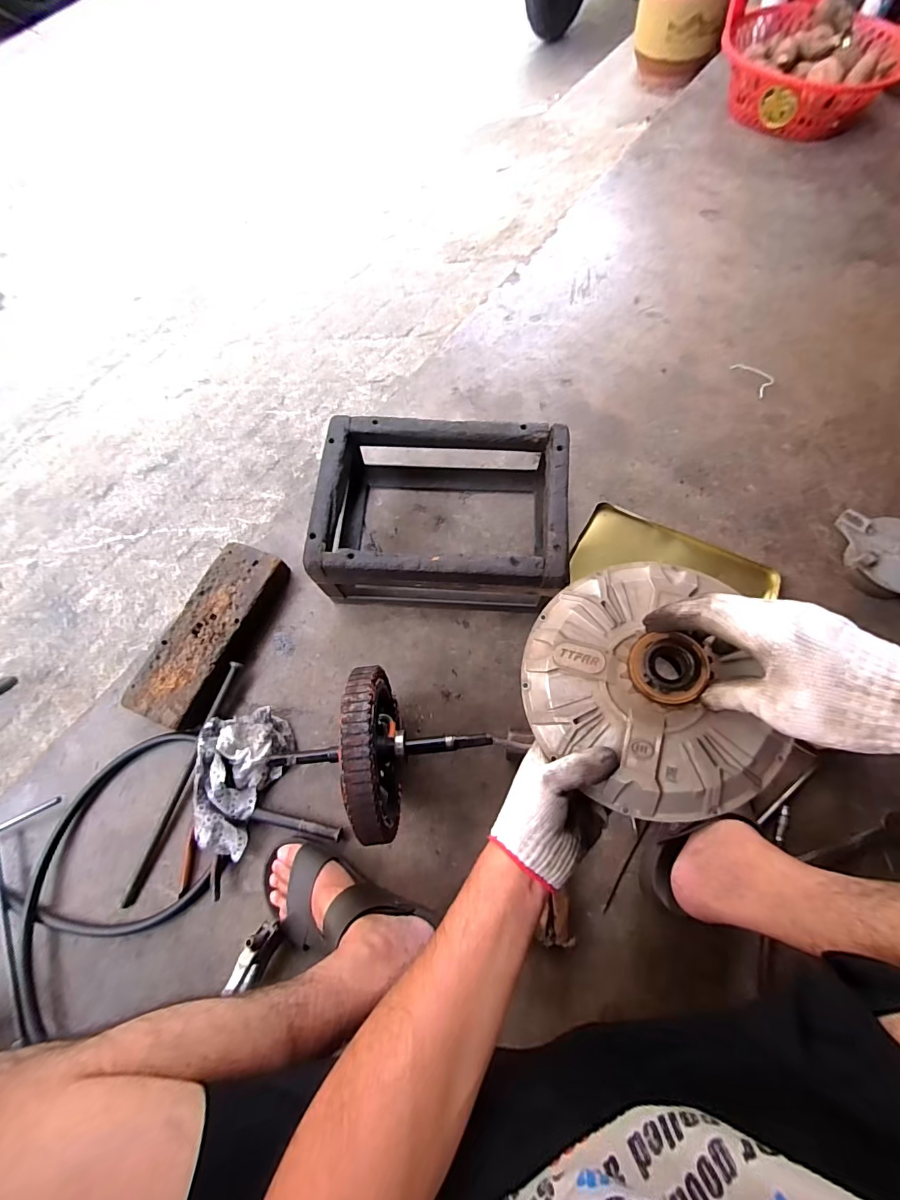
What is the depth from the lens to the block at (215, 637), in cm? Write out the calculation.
Opposite edges: (268, 553), (151, 722)
Physical size across the line of sight ≈ 31.8 cm
Apparent size = √((268 - 151)² + (722 - 553)²) = 206 px
Focal length ≈ 460 px
Depth = focal length · physical size / apparent size = 460 · 31.8 / 206 = 71.0 cm
